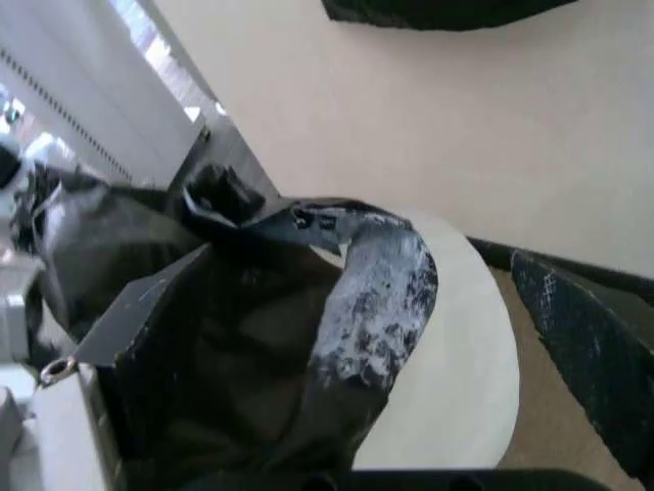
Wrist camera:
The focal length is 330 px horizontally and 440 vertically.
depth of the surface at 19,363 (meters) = 0.25
